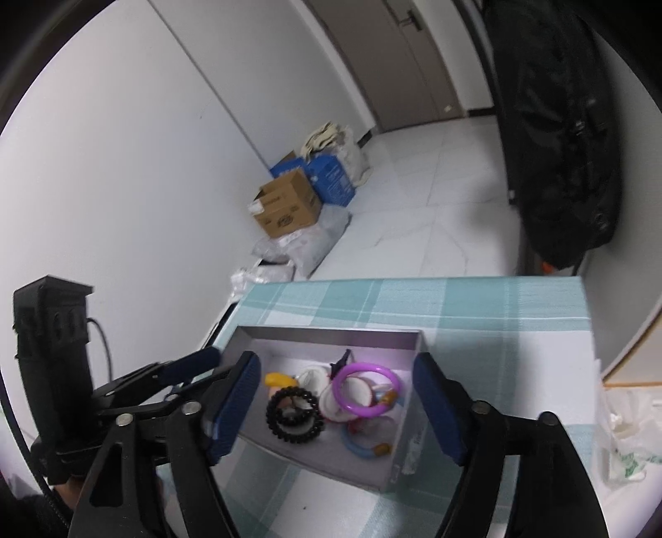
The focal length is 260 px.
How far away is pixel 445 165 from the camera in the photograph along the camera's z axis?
1.22 meters

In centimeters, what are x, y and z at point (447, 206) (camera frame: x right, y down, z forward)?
(47.0, -34.6, 98.1)

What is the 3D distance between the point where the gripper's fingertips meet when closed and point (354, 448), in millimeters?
90

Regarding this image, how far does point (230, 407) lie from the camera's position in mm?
74

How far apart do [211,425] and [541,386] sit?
19.6 cm

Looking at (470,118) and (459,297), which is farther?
(470,118)

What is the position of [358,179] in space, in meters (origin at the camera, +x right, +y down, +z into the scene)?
(0.123, -0.654, 1.452)

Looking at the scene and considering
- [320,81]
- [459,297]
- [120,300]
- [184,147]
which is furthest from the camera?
[320,81]

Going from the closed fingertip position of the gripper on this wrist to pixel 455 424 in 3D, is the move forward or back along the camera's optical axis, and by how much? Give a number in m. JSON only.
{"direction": "back", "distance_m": 0.066}

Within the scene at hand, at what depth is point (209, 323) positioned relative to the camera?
1021 mm

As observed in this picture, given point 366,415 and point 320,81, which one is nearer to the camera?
point 366,415

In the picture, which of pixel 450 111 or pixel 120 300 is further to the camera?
pixel 450 111

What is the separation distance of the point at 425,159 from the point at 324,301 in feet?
4.75

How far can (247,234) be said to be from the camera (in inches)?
45.63

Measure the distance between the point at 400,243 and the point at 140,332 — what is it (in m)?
1.09

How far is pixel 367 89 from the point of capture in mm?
1793

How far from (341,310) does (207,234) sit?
3.117 ft

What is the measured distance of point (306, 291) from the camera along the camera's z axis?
1.075 feet

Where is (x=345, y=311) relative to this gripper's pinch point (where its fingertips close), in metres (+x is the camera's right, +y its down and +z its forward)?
(0.007, -0.011, 0.145)

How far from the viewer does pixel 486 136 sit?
1.28m

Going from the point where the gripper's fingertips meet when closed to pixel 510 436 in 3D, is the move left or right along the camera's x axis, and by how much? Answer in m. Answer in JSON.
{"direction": "right", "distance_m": 0.053}

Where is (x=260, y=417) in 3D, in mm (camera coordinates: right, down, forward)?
(-77, 128, 221)

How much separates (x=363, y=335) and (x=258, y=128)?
4.598 feet

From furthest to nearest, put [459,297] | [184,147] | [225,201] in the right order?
[225,201], [184,147], [459,297]

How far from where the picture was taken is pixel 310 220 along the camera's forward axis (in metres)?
1.09

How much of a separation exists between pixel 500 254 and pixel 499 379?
711 millimetres

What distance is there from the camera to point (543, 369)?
5.30 inches
